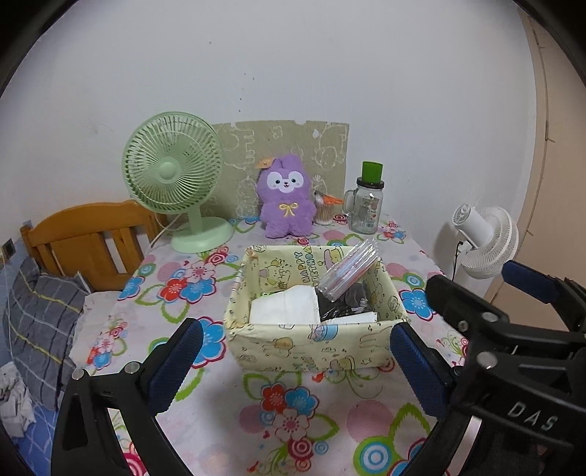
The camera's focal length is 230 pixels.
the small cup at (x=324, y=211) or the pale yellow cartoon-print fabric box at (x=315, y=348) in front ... The pale yellow cartoon-print fabric box
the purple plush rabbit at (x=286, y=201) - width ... 121 millimeters
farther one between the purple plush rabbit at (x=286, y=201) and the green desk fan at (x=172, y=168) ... The purple plush rabbit
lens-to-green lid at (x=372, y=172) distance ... 495 millimeters
